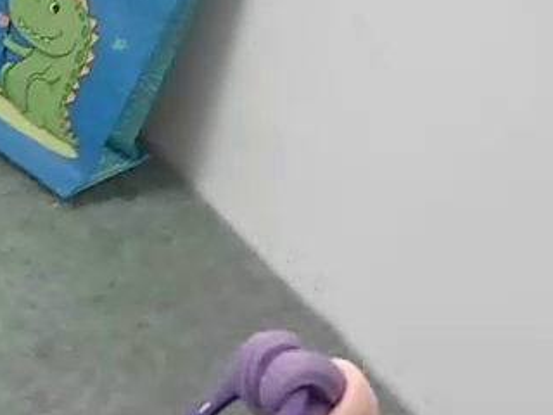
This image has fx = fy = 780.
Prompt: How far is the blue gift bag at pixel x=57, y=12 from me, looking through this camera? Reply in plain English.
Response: I'd say 0.596 m.

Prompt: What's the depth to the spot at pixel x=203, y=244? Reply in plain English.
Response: I'd estimate 0.590 m.

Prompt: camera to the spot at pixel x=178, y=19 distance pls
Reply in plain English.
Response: 0.587 m from the camera.

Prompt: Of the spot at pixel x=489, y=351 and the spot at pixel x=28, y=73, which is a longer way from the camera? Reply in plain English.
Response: The spot at pixel x=28, y=73, I'd say.

